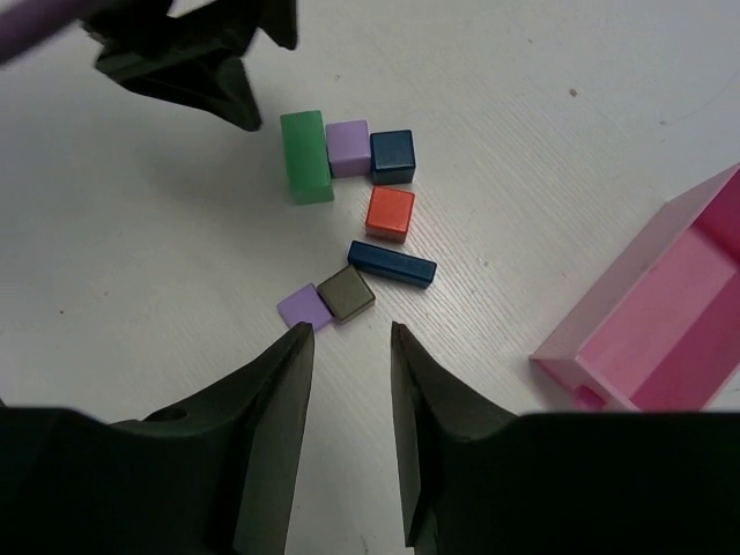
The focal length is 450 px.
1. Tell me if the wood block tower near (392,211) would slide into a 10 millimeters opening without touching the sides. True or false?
False.
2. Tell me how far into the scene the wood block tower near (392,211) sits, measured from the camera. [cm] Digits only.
31.0
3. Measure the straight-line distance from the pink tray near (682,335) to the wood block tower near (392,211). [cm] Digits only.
22.9
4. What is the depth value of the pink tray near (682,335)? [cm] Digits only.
32.5
